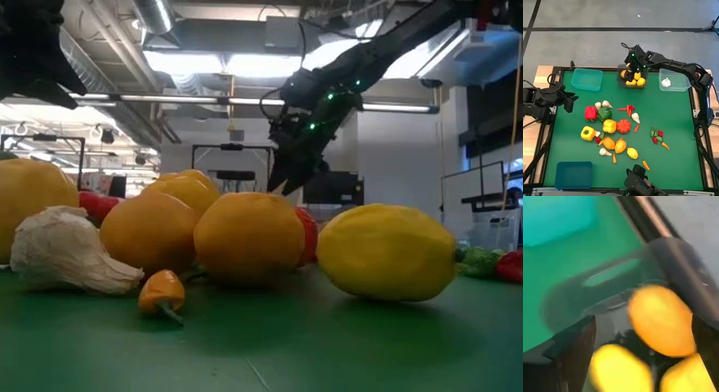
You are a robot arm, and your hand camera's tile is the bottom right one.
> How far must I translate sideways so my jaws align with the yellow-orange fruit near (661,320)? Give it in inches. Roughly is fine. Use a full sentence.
The lateral move that lines the hand up with the yellow-orange fruit near (661,320) is 1 in to the right.
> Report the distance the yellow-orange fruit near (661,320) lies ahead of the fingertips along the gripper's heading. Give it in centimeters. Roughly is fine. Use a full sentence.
Only counting the approach direction, the yellow-orange fruit near (661,320) is forward of the fingertip plane by 6 cm.
